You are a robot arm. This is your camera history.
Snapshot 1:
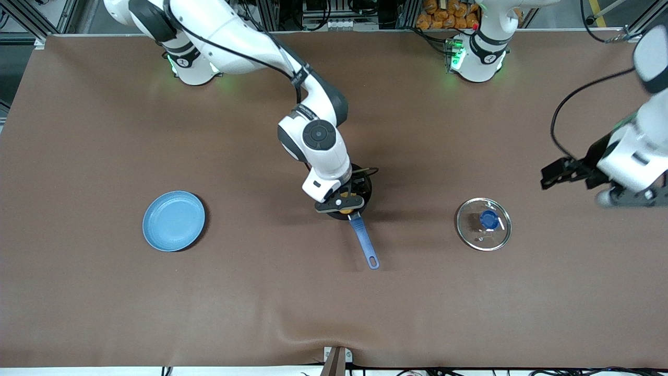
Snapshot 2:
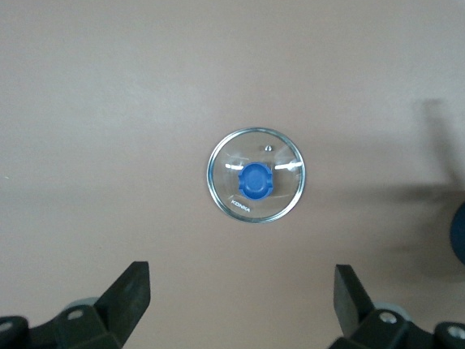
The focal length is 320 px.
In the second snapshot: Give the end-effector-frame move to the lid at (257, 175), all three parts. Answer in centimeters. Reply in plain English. Go 0.2 cm to the right, 1.3 cm up and 34.2 cm forward.
